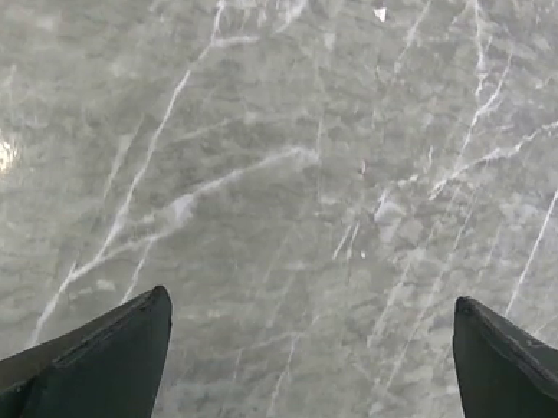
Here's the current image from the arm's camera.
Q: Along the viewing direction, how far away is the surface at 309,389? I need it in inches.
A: About 13.4 in.
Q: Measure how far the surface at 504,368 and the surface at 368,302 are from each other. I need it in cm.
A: About 26.0 cm.
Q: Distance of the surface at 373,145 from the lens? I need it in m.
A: About 0.366 m.
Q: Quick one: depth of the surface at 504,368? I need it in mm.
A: About 102 mm.
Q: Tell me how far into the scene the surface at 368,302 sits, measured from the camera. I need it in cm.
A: About 36.0 cm.
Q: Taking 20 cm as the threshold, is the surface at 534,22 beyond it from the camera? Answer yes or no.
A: Yes.
